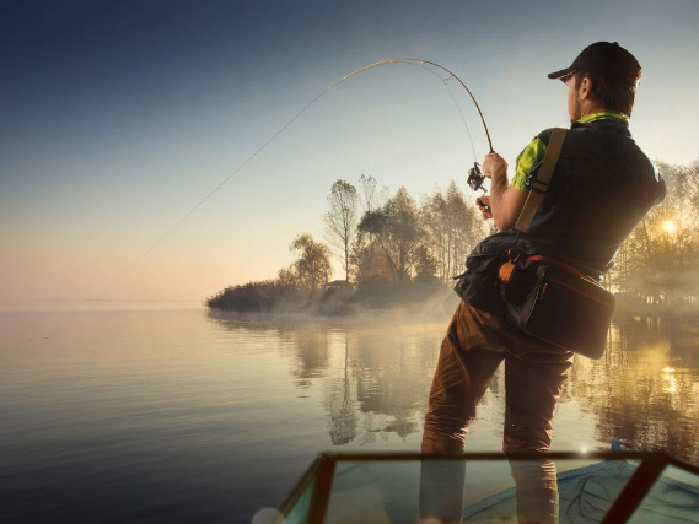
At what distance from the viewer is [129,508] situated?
13.1 feet

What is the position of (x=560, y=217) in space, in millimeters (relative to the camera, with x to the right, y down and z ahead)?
(874, -182, 2117)

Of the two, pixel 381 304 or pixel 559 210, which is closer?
pixel 559 210

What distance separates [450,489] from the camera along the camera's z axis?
41.5 inches

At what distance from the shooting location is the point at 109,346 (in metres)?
16.6

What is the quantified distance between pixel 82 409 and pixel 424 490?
765 centimetres

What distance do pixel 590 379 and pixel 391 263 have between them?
3365cm

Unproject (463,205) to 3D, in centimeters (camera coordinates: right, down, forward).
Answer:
(1038, -512, 4675)

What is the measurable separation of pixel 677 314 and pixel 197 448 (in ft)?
119

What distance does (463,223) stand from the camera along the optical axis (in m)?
47.2

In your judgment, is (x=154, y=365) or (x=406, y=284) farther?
(x=406, y=284)

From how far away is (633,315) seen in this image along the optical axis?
35.9 m

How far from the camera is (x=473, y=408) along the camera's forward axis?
2.30m

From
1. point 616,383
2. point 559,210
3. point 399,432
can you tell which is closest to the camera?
point 559,210

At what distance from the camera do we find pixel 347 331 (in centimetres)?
2333

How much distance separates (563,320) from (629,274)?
46.1 m

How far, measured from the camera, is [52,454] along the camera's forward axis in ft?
17.7

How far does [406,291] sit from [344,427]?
3395cm

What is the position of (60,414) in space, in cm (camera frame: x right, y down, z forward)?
(-392, 207, 717)

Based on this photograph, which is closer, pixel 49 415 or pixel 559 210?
pixel 559 210

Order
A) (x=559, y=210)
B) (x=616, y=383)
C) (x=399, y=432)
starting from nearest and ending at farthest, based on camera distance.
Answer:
1. (x=559, y=210)
2. (x=399, y=432)
3. (x=616, y=383)

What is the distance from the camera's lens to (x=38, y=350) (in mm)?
15306

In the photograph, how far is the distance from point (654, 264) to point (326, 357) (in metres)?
33.1
